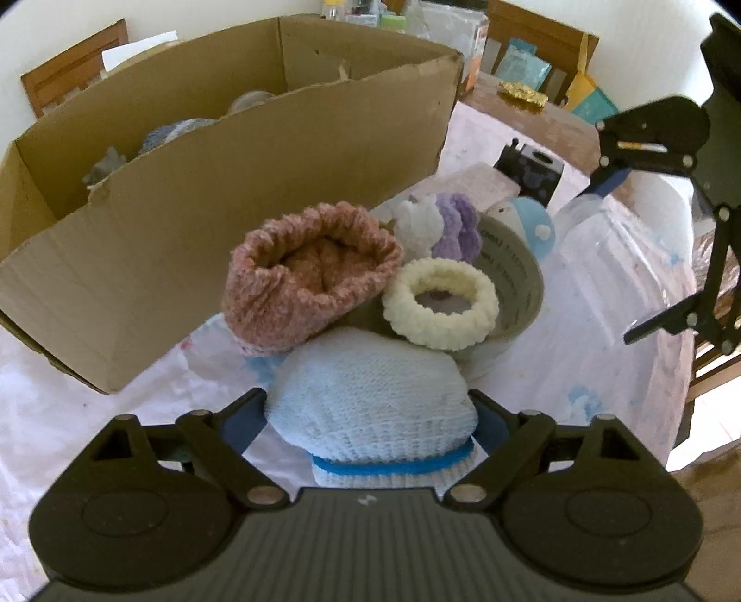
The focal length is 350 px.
| the cardboard box located at (109, 279) camera range | 4.5 inches |
| the pink knitted pouch located at (310, 266) camera range | 4.7 inches |
| the pink knitted pouch located at (310, 266) real-world length | 2.6 inches |
| the pink knitted pouch located at (310, 266) - width | 1.5 inches |
